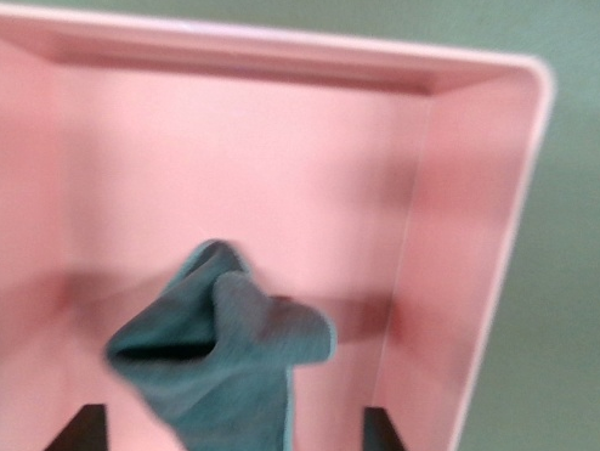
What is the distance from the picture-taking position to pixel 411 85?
0.949 ft

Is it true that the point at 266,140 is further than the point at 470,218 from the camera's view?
Yes

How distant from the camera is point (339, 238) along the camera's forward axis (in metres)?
0.32

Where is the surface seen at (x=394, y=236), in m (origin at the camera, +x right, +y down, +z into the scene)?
(0.063, 0.008, 0.320)

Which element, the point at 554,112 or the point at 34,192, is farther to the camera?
the point at 554,112

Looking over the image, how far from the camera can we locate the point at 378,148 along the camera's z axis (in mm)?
302

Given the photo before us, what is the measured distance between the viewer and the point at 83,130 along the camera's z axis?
0.28 m

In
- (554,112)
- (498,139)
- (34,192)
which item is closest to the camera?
(498,139)

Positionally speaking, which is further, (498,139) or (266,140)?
(266,140)

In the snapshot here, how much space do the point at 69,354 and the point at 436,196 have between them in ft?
0.86

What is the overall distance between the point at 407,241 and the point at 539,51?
0.452 ft

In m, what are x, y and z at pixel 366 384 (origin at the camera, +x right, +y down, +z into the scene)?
(0.050, 0.120, 0.352)

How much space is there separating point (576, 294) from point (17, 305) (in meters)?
0.36

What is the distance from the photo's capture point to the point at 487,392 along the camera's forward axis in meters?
0.36

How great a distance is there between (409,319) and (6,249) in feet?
0.78

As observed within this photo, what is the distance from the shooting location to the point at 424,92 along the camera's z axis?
0.29m

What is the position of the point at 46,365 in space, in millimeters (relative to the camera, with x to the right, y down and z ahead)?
(-156, 86, 275)

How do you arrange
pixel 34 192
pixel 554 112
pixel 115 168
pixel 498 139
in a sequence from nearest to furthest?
pixel 498 139, pixel 34 192, pixel 115 168, pixel 554 112

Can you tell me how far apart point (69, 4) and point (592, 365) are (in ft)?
1.42

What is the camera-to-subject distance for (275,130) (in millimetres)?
291

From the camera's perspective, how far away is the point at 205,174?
0.965 ft

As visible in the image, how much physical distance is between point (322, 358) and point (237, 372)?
0.158 ft

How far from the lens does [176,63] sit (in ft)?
0.89
